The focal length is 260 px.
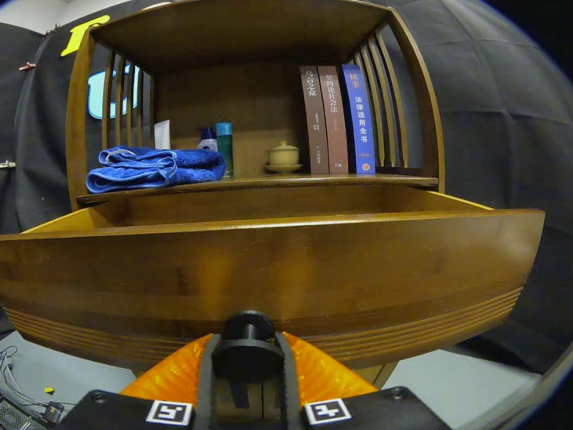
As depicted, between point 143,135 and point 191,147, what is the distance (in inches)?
5.28

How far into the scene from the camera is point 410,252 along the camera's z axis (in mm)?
146

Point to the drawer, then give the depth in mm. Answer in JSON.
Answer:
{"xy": [259, 271], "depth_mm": 136}

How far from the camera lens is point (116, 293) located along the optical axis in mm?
128

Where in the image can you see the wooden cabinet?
[252,28]

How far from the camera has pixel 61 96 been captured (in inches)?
28.33

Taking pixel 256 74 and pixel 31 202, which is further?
pixel 31 202

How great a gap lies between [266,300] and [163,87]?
0.713 meters

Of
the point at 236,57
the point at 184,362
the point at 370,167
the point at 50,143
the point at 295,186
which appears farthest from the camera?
the point at 50,143

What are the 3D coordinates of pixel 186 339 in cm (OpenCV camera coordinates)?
(-6.2, 9.2, 13.8)

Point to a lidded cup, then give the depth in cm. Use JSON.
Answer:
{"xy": [284, 155], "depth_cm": 54.8}

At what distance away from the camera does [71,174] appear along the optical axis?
0.273m

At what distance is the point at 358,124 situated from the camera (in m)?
0.465

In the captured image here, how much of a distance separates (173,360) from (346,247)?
11.2cm

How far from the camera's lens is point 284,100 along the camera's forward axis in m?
0.616

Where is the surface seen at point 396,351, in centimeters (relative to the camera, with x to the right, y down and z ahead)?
(8.9, 11.5, 15.7)

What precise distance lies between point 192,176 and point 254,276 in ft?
0.808

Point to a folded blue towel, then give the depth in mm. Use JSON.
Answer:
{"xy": [154, 165], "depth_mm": 307}

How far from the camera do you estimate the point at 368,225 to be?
13.8cm

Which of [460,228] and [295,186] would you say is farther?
[295,186]

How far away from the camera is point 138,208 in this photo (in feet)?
1.114

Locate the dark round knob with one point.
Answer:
(248, 330)
